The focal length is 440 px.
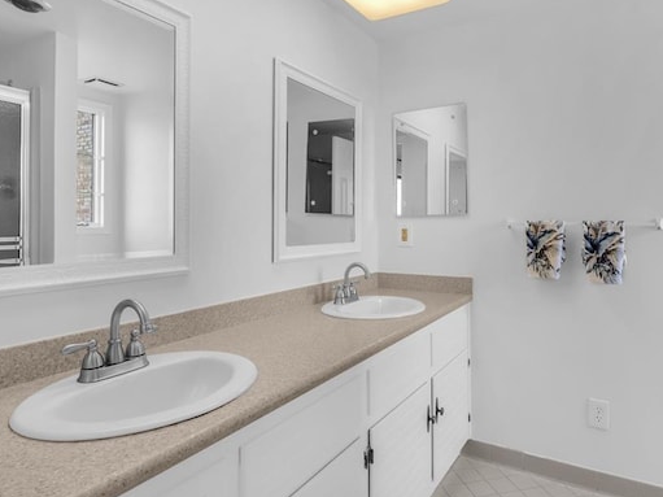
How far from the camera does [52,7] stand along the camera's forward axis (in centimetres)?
118

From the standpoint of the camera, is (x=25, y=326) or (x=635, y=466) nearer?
(x=25, y=326)

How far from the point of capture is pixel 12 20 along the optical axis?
43.5 inches

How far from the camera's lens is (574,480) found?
1993 millimetres

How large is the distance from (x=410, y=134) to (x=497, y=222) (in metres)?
0.69

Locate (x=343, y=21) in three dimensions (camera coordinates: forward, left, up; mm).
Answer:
(2268, -64, 1144)

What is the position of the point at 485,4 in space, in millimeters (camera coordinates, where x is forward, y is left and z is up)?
(2095, -739, 1163)

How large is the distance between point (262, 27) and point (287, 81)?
0.71 feet

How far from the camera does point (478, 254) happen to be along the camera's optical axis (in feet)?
7.39

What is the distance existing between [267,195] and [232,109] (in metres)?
0.34

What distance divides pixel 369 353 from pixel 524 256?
1.19 m

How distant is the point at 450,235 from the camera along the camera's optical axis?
7.65 feet

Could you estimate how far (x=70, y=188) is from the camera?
3.94ft

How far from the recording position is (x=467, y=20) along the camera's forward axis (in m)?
2.26

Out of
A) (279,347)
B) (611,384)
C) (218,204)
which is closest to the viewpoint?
(279,347)

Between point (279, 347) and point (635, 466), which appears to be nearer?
point (279, 347)

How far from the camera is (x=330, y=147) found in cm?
219

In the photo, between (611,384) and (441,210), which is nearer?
(611,384)

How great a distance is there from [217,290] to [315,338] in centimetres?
41

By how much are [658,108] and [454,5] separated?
1032 mm

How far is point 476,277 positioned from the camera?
2.26m

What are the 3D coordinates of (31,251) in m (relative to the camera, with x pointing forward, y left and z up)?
(1.13, 0.72, -0.01)

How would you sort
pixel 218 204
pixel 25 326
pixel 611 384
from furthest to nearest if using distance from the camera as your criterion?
pixel 611 384
pixel 218 204
pixel 25 326
